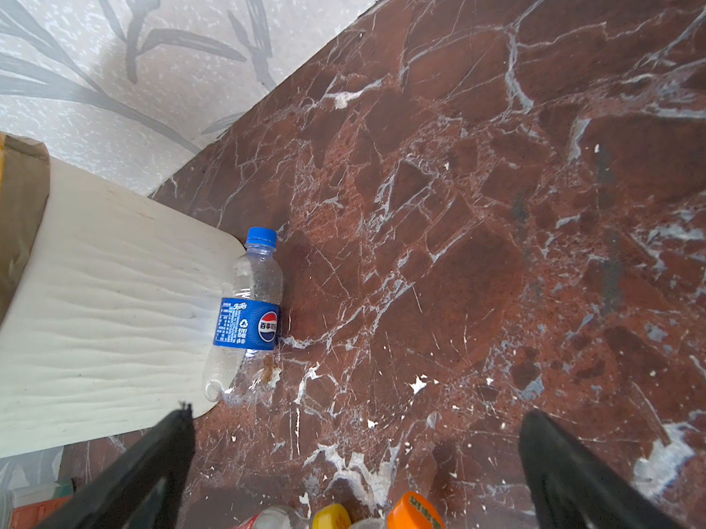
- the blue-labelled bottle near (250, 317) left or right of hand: left
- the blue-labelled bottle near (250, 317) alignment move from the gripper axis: 9.1 centimetres left / 11.3 centimetres down
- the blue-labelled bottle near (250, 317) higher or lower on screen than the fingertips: higher
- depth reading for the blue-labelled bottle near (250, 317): 30.7 centimetres
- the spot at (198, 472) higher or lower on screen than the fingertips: lower
